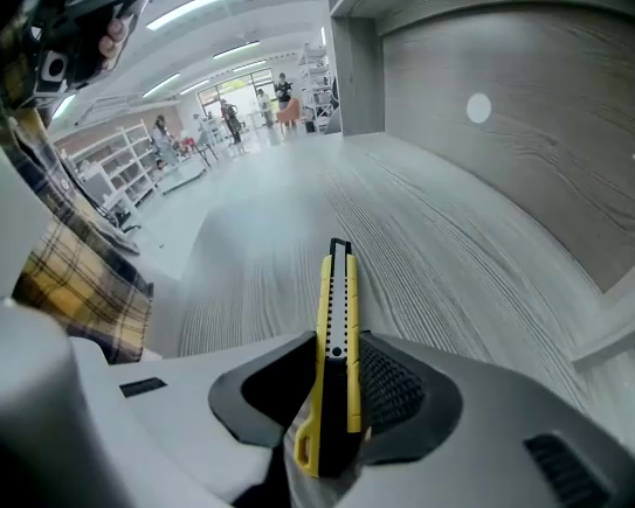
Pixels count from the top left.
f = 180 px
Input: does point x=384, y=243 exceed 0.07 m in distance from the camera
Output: yes
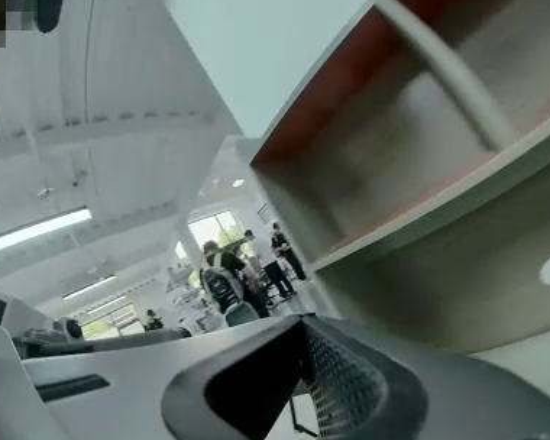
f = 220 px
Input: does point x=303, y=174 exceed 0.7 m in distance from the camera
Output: no
